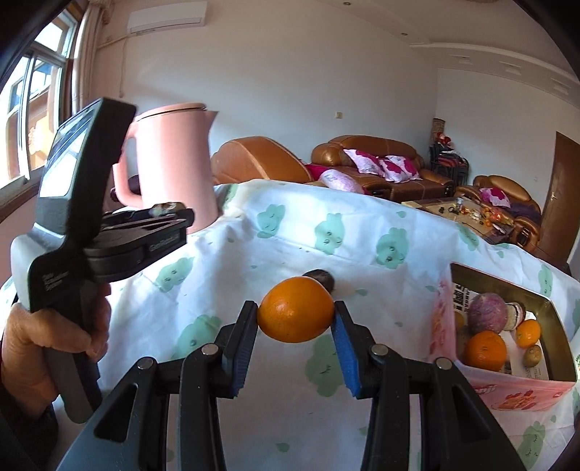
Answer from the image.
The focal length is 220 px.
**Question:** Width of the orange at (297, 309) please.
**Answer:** ~0.036 m.

